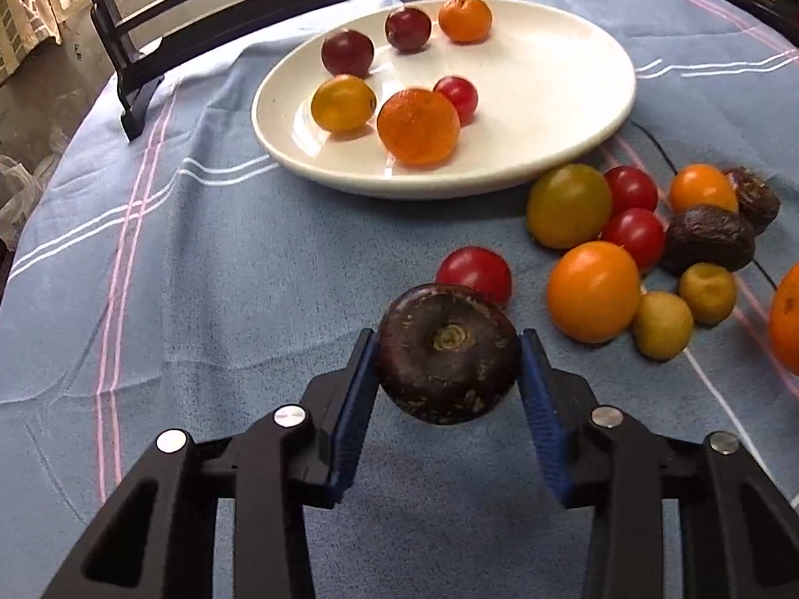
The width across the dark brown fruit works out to 4.0cm.
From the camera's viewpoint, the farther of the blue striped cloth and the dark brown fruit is the blue striped cloth.
